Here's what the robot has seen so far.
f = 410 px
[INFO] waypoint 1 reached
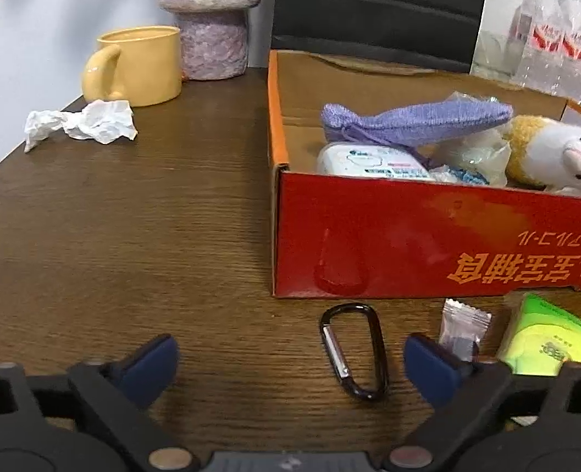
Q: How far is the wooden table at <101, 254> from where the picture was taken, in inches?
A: around 8.6 inches
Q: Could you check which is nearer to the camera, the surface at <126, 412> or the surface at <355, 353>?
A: the surface at <126, 412>
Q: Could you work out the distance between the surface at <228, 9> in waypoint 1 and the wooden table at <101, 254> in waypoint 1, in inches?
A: around 14.2 inches
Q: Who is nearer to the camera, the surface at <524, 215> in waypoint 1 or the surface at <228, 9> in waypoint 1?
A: the surface at <524, 215> in waypoint 1
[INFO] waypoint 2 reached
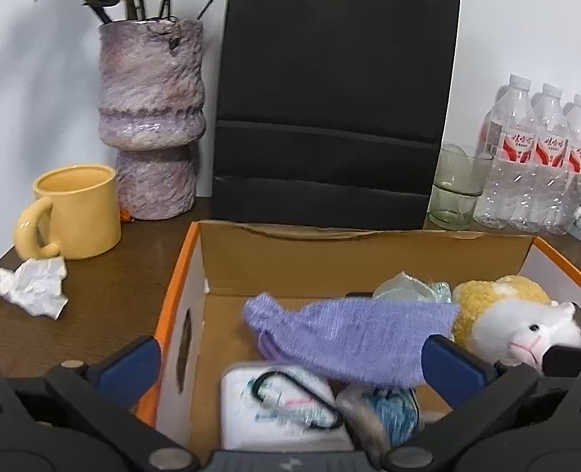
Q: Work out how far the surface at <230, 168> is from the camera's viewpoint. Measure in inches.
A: around 17.9 inches
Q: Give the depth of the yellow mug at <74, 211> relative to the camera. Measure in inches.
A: around 14.6 inches
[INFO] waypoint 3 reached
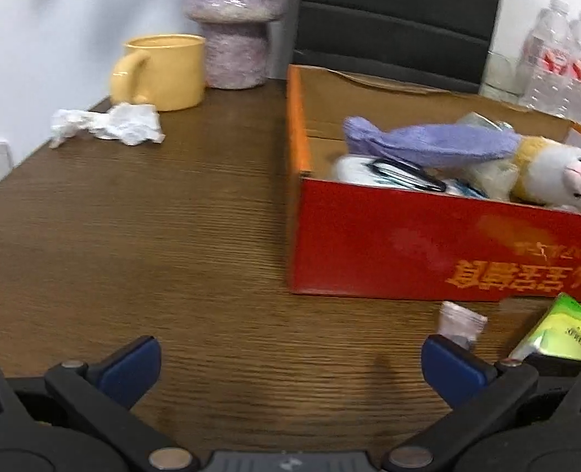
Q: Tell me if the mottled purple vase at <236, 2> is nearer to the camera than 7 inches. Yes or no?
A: no
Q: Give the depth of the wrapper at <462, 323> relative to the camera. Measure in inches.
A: around 7.8 inches
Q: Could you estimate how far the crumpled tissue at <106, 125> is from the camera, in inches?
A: around 14.0 inches
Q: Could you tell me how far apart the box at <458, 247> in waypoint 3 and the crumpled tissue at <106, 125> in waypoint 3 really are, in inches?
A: around 12.8 inches
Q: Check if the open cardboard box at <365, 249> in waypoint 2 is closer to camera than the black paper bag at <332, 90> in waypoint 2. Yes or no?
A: yes
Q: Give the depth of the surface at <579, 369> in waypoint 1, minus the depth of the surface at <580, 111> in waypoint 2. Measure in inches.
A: -16.3 inches
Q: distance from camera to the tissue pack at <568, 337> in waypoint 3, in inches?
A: around 6.7 inches
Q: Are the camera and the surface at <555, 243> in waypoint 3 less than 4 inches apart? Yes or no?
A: no
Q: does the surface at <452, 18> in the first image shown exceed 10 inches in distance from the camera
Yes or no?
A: yes
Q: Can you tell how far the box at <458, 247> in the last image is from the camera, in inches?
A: around 7.8 inches
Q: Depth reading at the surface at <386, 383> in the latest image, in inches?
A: around 7.0 inches
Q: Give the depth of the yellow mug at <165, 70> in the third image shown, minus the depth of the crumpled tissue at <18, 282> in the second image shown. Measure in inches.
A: 3.6 inches
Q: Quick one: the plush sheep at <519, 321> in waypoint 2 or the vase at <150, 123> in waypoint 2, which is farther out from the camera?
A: the vase
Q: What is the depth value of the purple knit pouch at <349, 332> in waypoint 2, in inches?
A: around 9.8 inches
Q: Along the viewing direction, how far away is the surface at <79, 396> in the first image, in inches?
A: around 3.0 inches
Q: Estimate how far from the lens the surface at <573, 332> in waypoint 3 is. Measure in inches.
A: around 6.8 inches
